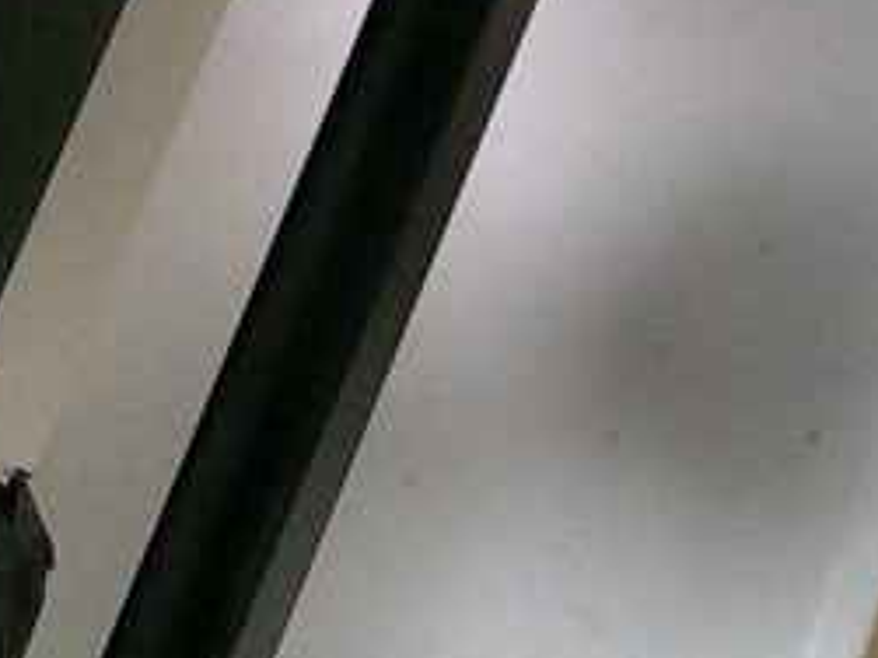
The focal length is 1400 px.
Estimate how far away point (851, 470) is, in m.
0.23
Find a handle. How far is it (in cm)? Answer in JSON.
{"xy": [348, 218], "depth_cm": 9.2}
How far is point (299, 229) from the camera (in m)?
0.09
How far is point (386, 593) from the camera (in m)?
0.25
